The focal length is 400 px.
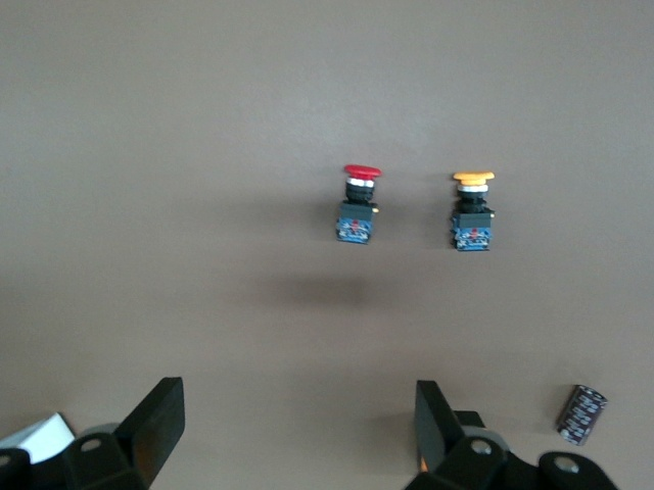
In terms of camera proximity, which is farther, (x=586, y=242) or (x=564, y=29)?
(x=586, y=242)

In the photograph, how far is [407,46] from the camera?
395 mm

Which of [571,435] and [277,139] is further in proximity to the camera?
[571,435]

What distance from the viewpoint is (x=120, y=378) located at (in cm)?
49.0

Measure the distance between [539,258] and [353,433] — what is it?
0.999 ft

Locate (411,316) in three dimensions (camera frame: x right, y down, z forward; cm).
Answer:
(9.4, 8.1, 45.6)

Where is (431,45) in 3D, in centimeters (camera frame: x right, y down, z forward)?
(10.2, -20.2, 39.4)

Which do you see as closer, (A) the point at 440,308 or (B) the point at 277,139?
(B) the point at 277,139

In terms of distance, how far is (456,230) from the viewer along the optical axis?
0.413m

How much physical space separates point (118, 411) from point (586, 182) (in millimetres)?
615

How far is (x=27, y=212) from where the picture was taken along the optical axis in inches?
17.69

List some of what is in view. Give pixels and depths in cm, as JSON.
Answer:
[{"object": "small dark cylinder", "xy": [582, 413], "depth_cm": 44.7}]

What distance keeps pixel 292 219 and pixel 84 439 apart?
13.36 inches

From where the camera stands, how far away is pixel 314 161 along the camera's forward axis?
0.423m

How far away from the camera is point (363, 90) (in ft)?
1.330

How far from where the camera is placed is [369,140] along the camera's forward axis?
416mm

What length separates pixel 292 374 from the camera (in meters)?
0.478

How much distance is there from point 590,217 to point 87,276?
0.572 metres
